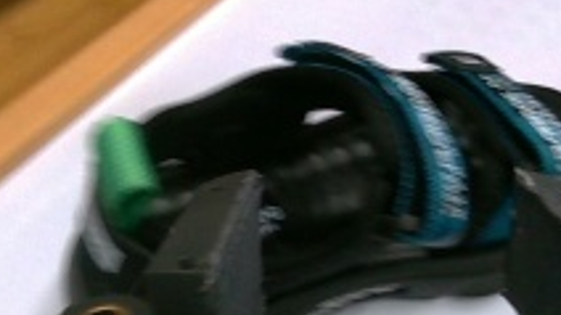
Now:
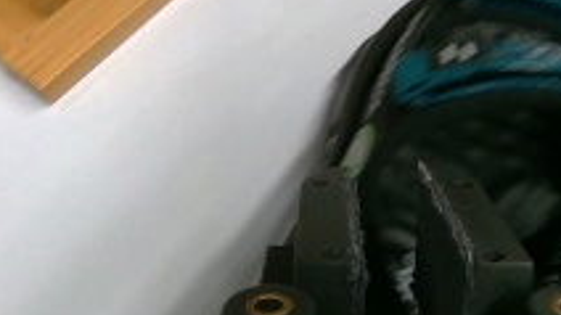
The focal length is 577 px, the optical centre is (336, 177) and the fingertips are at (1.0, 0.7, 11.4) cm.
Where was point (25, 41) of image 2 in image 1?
out of view
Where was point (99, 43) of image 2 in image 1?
[19, 147]
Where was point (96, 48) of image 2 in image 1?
[17, 152]
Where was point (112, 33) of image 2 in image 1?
[32, 138]
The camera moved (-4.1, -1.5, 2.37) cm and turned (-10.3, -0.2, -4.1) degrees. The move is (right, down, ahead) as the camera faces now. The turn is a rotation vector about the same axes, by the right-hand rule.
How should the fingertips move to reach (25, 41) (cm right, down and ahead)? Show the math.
Same point in image 1: out of view, so can't triangulate
Depth ≈ 19.3 cm
Right of the camera = (x − centre x) × depth / focal length = (25 − 336) × 19.3 / 577 = -10.4 cm
Down from the camera = (y − centre y) × depth / focal length = (41 − 177) × 19.3 / 577 = -4.5 cm
Offset = (right, down, depth) − fingertips = (-10.4, -4.5, 19.3) − (1.0, 0.7, 11.4) = (-11.4, -5.2, 7.9) cm
Between the fingers? no
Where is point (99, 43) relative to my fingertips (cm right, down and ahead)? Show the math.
Same point in image 1: (19, 147)
Lens distortion: small
With the camera's turn undone = (19, 147) rotated by (10.3, 0.2, 4.1) degrees = (19, 18)
Disparity in x = 19 − 99 = -80 px
Pixels from centre = 19 − 336 = -317 px
Depth = (focal length × move right − pixels from centre × move ahead) / disparity = (577 × (-4.1) − (-317) × 2.37) / (-80) = (-2365.7 − (-751.29)) / (-80) = -1614.41 / (-80) = 20.2 cm
Right of the camera = (x − centre x) × depth / focal length = (99 − 336) × 20.2 / 577 = -8.3 cm
Down from the camera = (y − centre y) × depth / focal length = (43 − 177) × 20.2 / 577 = -4.7 cm
Offset = (right, down, depth) − fingertips = (-8.3, -4.7, 20.2) − (1.0, 0.7, 11.4) = (-9.3, -5.4, 8.8) cm
Between the fingers? no
